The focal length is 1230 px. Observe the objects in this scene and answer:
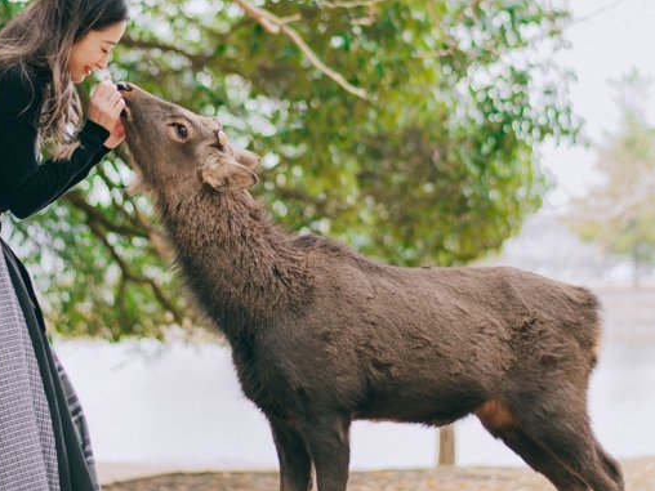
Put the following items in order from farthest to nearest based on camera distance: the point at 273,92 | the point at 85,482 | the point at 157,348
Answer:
1. the point at 157,348
2. the point at 273,92
3. the point at 85,482

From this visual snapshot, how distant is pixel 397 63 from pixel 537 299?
16.2ft

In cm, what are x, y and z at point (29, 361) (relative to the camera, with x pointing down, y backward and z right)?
(41, -426, -105)

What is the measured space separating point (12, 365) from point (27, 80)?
990 mm

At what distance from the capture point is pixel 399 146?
485 inches

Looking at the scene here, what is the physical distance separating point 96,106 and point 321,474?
1.63m

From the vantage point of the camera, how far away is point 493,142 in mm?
11267

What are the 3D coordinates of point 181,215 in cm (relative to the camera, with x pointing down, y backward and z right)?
(-12, -495, -59)

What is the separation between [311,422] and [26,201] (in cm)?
136

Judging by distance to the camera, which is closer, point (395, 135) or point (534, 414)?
point (534, 414)

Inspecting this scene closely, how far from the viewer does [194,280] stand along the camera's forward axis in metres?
4.95

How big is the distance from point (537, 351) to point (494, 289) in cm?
31

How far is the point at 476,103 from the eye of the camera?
11181mm

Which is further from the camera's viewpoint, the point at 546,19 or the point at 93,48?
the point at 546,19

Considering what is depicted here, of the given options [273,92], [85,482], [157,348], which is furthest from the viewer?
[157,348]

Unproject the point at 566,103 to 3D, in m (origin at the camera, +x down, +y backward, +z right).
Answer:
(-1.30, -11.53, 2.18)

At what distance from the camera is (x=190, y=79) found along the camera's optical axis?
11242mm

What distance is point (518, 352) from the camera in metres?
5.12

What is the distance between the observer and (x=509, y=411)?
514 cm

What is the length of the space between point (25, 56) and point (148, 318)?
329 inches

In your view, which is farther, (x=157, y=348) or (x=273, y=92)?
(x=157, y=348)

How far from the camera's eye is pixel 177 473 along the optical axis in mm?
12894

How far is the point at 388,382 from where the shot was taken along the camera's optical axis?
16.1ft
